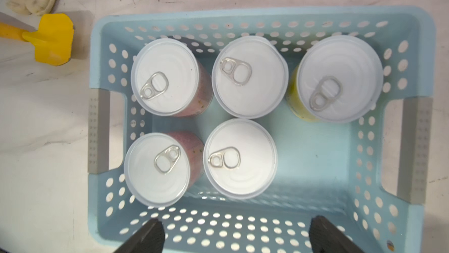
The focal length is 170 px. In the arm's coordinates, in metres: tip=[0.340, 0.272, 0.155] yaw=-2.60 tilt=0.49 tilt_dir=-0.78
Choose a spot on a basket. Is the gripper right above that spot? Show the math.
Basket: pixel (258, 14)
Spot straight below the gripper: (246, 184)
Offset right in the image ≈ 0.010 m
Offset up in the image ≈ 0.143 m
Image right, in the arm's axes = (cos(yaw), sin(yaw)) = (cos(-2.60), sin(-2.60)) = (-0.857, -0.516)
Image up, in the arm's axes = (-sin(yaw), cos(yaw)) = (0.516, -0.857)
Move = offset right · image right + offset up · image up = 0.010 · (-0.857, -0.516) + 0.143 · (0.516, -0.857) = (0.065, -0.128) m
Goal = tip + move = (0.340, 0.272) + (0.065, -0.128) = (0.405, 0.144) m
Distance to move = √(0.065² + (-0.128)²) = 0.144 m
Lined up (within 0.02 m)? 0.144 ≥ 0.02, so no
